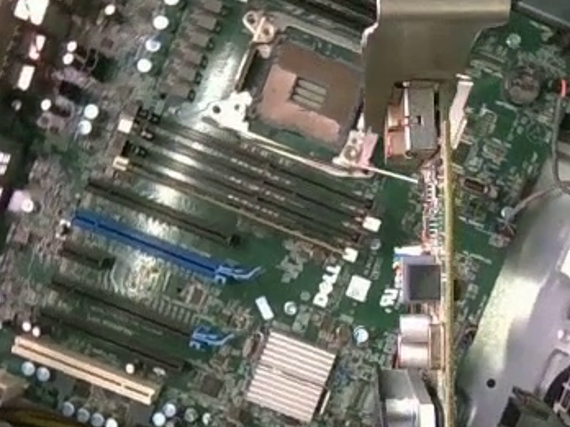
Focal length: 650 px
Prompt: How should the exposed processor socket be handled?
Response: Avoid touching its contacts and keep it free of dust and debris.

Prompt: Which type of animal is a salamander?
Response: An amphibian

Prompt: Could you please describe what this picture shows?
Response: The picture shows the inside of a computer, with a green Dell circuit board carrying slots and a processor socket, and another board held edge-on in front of it.

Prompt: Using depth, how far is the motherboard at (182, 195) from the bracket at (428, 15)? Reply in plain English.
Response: Around 0.289 metres.

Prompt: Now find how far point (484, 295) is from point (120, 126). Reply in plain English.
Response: Roughly 0.230 metres.

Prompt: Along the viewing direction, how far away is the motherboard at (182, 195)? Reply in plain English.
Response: 0.392 metres, roughly.

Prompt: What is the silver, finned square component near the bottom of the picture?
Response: A heat sink

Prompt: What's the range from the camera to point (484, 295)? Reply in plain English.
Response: 0.372 metres or so.

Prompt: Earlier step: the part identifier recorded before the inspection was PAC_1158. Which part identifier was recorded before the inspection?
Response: The recorded part identifier was PAC_1158.

